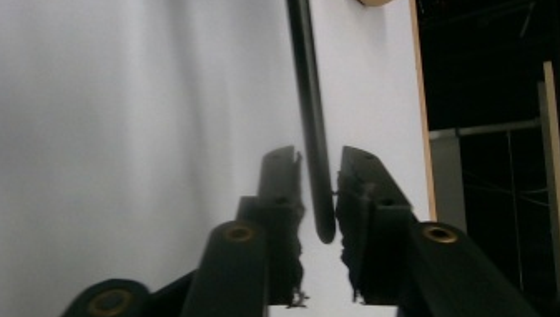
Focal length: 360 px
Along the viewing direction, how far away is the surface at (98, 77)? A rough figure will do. The depth is 5 in.
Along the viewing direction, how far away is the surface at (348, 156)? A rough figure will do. The depth is 4 in.
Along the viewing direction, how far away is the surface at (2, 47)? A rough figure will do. The depth is 4 in.
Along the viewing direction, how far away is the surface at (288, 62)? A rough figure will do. The depth is 9 in.
